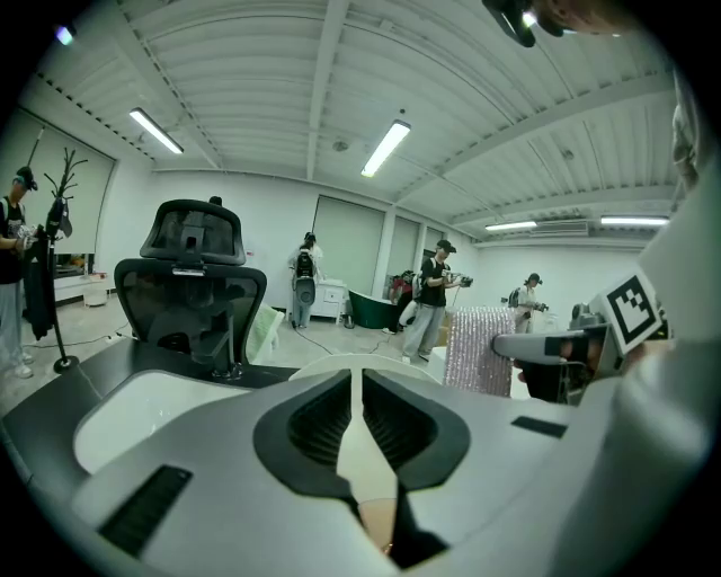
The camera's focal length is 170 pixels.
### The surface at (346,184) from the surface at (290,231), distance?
about 1.47 m

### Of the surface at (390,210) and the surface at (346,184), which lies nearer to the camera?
the surface at (346,184)

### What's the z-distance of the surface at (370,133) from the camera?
about 1.75 m

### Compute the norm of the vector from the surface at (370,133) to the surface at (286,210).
about 2.07 m

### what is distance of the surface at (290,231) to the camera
about 3.11 m

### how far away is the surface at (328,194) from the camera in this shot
about 3.25 m

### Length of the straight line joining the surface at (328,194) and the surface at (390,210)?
about 1.44 m

